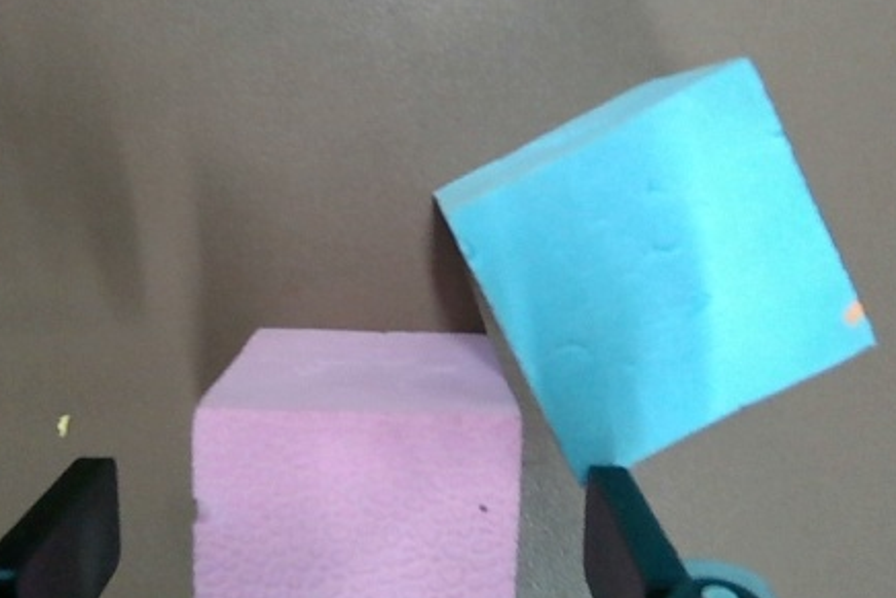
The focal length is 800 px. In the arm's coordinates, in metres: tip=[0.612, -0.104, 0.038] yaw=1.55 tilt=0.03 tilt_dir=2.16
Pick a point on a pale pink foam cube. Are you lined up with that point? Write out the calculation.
Pale pink foam cube: at (356, 504)
Where the gripper would land: (353, 507)
Gap right in the image: about 0.002 m
Gap up in the image: about 0.010 m
Image right, in the arm's axes = (cos(yaw), sin(yaw)) = (cos(1.55), sin(1.55)) = (0.021, 1.000)
Image up, in the arm's axes = (-sin(yaw), cos(yaw)) = (-1.000, 0.021)
Move = gap right * image right + gap up * image up = 0.002 * (0.021, 1.000) + 0.010 * (-1.000, 0.021) = (-0.010, 0.002) m
Goal = tip + move = (0.612, -0.104) + (-0.010, 0.002) = (0.602, -0.102) m
Distance to move = sqrt((-0.010)^2 + 0.002^2) = 0.010 m
Lined up (within 0.02 m)? 0.010 < 0.02, so yes
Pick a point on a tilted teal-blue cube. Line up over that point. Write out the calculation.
Tilted teal-blue cube: at (654, 290)
Where the gripper would land: (353, 507)
Gap right in the image: about 0.056 m
Gap up in the image: about 0.047 m
Image right, in the arm's axes = (cos(yaw), sin(yaw)) = (cos(1.55), sin(1.55)) = (0.021, 1.000)
Image up, in the arm's axes = (-sin(yaw), cos(yaw)) = (-1.000, 0.021)
Move = gap right * image right + gap up * image up = 0.056 * (0.021, 1.000) + 0.047 * (-1.000, 0.021) = (-0.046, 0.057) m
Goal = tip + move = (0.612, -0.104) + (-0.046, 0.057) = (0.566, -0.047) m
Distance to move = sqrt((-0.046)^2 + 0.057^2) = 0.073 m
Lined up before the move (within 0.02 m)? 0.073 >= 0.02, so no
